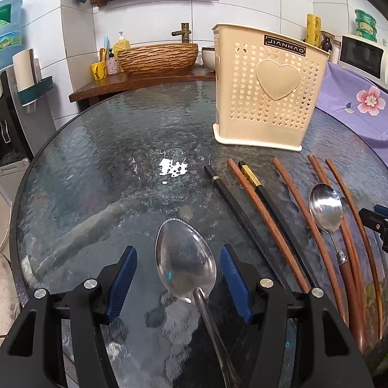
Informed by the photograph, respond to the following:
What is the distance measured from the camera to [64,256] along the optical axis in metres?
0.118

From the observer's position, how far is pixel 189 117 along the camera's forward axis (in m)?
0.301

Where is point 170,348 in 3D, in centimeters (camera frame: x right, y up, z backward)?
(-1.2, -9.3, -8.1)

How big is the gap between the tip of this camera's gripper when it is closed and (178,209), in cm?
3.9

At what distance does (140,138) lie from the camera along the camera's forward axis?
249 mm

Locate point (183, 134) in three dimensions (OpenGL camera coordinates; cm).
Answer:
(-1.3, 8.5, -25.4)

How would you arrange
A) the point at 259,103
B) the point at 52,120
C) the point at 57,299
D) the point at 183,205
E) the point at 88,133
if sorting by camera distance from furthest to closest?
1. the point at 52,120
2. the point at 88,133
3. the point at 259,103
4. the point at 183,205
5. the point at 57,299

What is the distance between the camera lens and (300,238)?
0.137m

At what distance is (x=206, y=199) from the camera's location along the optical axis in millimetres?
167

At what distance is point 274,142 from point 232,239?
0.164 meters

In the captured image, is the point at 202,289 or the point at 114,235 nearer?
the point at 202,289

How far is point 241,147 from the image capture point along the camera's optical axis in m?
0.233

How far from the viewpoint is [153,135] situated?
0.827 feet

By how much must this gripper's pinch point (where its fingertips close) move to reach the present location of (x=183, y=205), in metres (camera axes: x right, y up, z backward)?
(0.001, 0.030, -0.033)

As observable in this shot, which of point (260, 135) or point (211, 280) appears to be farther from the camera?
point (260, 135)

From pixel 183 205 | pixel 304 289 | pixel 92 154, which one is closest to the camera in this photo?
pixel 304 289

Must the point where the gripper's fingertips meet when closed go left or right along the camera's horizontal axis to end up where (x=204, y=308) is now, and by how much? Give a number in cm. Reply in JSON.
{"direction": "right", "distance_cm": 1.8}

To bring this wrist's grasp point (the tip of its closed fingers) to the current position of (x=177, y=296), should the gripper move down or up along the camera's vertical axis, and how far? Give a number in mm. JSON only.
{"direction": "down", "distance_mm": 26}

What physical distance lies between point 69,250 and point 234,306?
0.136 meters

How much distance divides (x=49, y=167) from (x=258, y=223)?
0.280m

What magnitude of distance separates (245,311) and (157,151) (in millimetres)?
200

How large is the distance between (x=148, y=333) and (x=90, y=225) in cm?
10.5

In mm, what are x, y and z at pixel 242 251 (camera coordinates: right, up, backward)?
(37, -43, -131)

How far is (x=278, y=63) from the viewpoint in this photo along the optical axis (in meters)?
0.149

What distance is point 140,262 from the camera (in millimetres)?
122

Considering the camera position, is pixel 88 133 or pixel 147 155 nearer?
pixel 147 155

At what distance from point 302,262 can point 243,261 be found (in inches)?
1.97
